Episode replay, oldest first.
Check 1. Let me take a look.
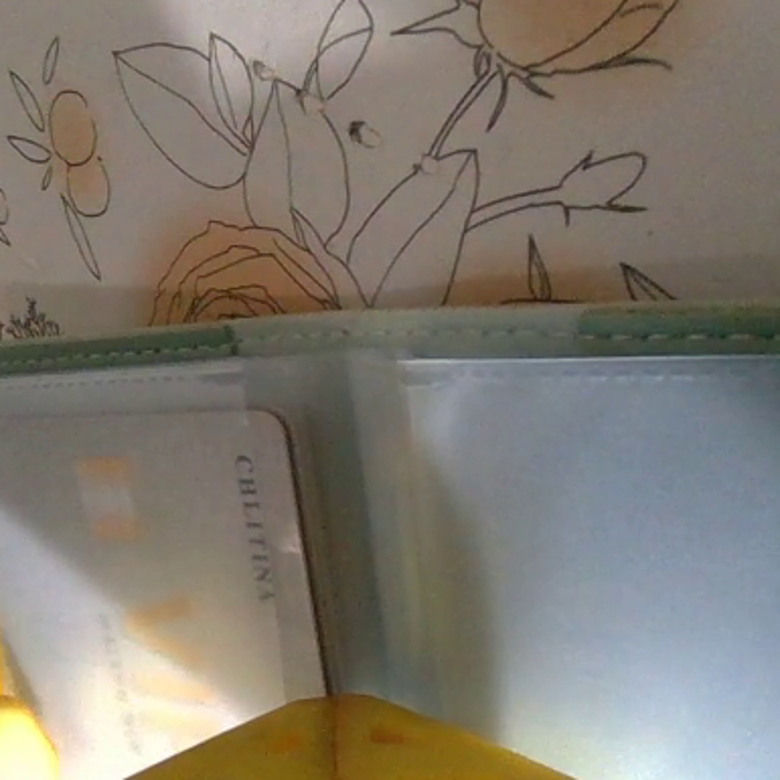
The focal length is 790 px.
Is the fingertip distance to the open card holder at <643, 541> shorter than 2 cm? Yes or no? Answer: no
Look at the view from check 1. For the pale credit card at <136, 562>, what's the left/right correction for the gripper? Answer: 2.5 cm left
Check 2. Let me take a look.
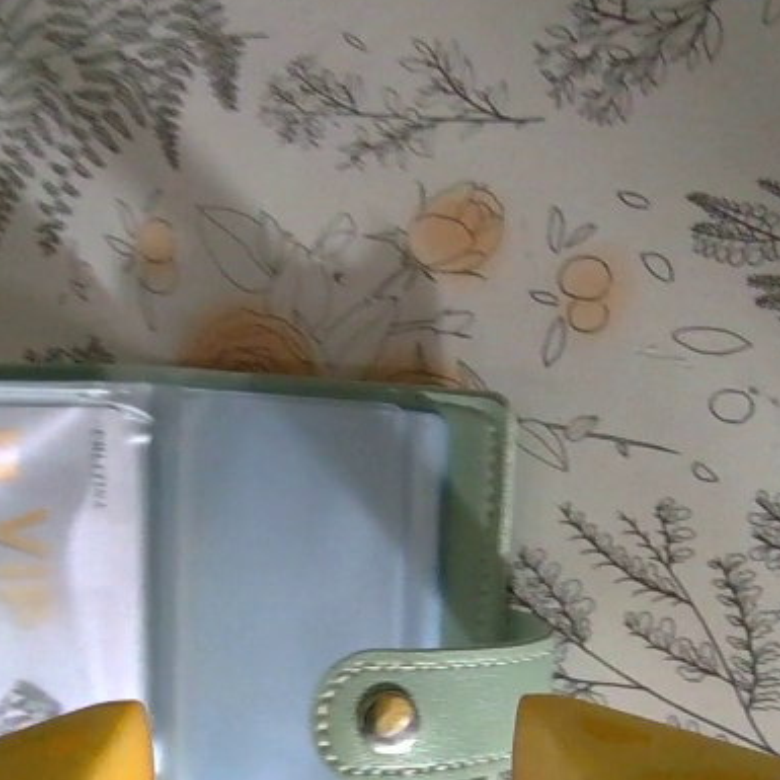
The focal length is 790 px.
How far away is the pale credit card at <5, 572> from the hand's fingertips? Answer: ~11.2 cm
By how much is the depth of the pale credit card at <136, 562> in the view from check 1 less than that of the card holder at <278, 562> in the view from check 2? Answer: 5.9 cm
